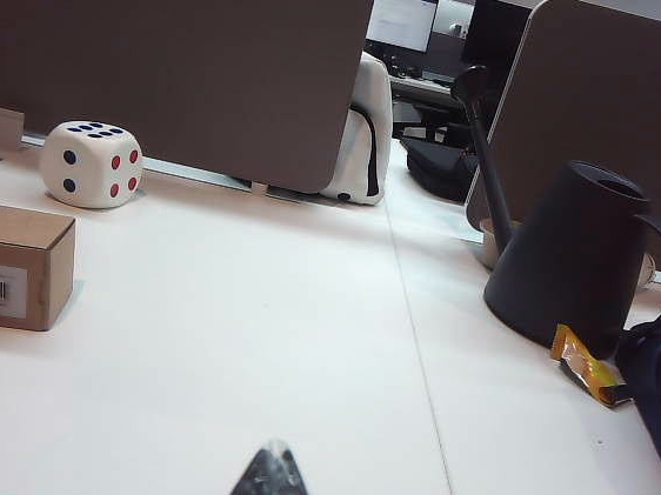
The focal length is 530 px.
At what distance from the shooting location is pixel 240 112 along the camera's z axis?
2.376 feet

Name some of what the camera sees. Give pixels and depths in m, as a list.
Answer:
- die [89, 165]: 0.580 m
- black watering can [572, 252]: 0.530 m

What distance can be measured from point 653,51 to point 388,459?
2.055 feet

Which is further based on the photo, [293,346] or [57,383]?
[293,346]

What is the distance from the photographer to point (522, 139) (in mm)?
730

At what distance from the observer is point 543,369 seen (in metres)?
0.508

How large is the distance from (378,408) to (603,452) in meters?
0.178

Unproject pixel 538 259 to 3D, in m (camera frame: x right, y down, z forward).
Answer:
(0.214, 0.012, 0.555)

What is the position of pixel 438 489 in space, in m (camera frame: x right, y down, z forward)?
(0.067, 0.152, 0.338)

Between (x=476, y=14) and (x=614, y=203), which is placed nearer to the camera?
(x=614, y=203)

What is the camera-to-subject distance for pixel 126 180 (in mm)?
627

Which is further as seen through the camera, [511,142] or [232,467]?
[511,142]

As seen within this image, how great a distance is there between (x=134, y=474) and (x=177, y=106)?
1.770 feet

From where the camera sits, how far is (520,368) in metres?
0.500

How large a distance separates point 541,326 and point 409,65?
3745 millimetres

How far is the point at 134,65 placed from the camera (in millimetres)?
702

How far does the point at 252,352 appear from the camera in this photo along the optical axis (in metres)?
0.426

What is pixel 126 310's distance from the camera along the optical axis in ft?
1.445
